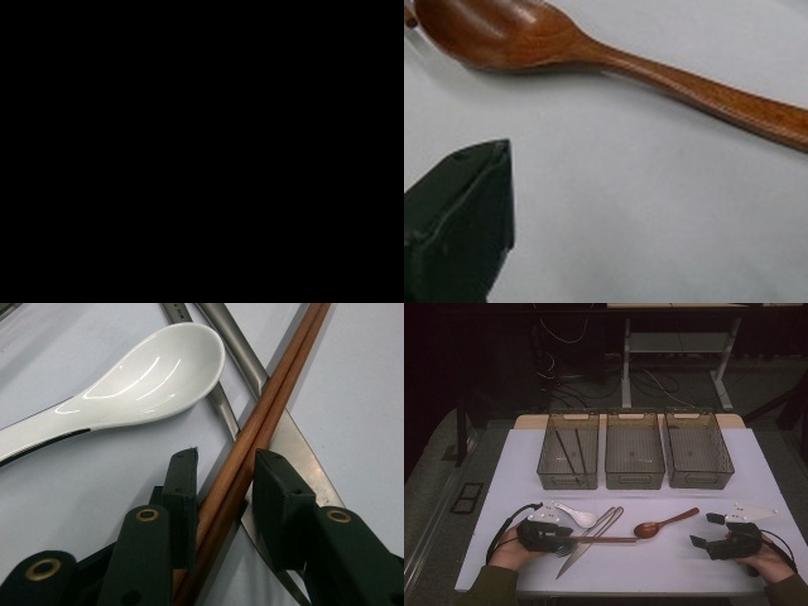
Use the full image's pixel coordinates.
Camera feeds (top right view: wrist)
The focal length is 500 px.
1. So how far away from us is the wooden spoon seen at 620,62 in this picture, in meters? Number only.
0.169
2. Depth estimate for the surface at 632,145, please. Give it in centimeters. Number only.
16.1
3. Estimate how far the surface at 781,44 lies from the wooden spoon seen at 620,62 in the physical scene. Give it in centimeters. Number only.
6.1
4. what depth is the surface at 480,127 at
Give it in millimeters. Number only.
176
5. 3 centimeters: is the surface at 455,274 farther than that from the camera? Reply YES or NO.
YES.
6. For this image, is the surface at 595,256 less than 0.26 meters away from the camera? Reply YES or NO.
YES.
